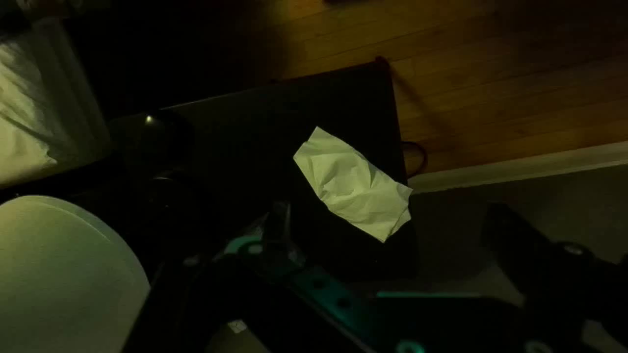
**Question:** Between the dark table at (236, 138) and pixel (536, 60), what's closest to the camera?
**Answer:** the dark table at (236, 138)

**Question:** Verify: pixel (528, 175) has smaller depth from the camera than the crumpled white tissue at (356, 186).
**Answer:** no

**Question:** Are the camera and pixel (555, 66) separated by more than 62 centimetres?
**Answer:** yes

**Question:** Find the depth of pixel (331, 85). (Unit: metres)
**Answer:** 0.579 metres

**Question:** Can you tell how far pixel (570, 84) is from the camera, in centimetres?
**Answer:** 107.3 centimetres

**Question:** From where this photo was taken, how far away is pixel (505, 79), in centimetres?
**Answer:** 110.2 centimetres

